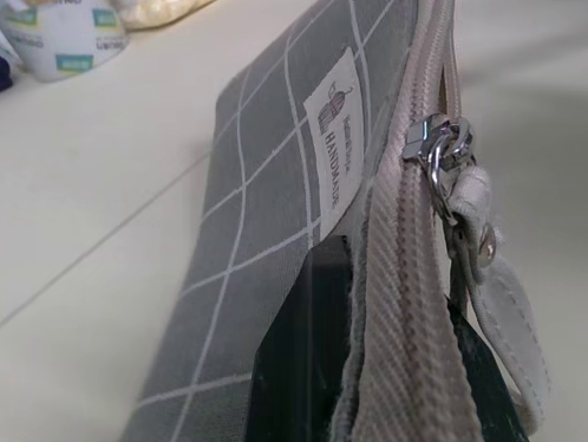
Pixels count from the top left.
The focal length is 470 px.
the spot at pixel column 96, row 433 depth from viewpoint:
12.8 cm
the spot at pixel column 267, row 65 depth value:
19.6 cm
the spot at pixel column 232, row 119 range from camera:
22.1 cm
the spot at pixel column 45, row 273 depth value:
20.1 cm
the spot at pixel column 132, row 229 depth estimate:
20.3 cm
